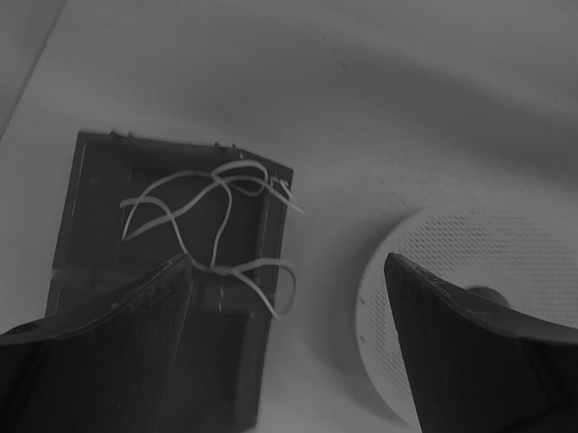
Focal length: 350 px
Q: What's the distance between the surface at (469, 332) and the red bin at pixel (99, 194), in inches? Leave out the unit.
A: 12.5
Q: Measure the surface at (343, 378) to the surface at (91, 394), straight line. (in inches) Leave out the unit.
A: 12.1
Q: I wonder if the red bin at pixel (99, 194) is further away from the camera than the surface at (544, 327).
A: yes
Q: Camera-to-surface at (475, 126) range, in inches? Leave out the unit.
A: 14.0
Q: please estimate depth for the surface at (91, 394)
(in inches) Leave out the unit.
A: 3.0
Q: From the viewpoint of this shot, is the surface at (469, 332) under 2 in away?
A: no
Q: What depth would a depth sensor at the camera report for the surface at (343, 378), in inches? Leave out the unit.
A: 13.5
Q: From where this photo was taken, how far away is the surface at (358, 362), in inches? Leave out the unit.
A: 13.5
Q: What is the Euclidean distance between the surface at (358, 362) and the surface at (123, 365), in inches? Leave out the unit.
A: 11.6
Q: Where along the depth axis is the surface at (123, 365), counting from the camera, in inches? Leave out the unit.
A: 3.5
